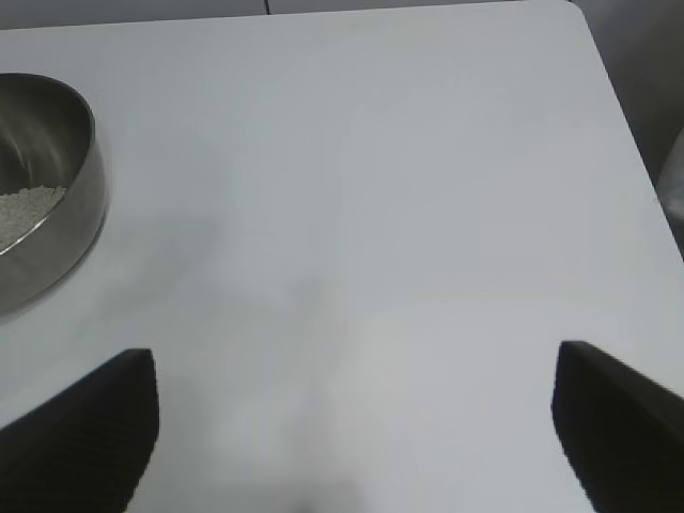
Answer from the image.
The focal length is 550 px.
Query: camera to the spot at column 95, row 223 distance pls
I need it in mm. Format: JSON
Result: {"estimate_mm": 396}
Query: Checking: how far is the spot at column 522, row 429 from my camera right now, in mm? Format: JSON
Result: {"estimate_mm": 326}
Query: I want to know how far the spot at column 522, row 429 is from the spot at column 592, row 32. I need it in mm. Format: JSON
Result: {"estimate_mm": 539}
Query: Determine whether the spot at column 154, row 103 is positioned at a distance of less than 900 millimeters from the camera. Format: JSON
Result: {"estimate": true}
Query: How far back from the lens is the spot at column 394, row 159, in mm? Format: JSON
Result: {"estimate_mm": 470}
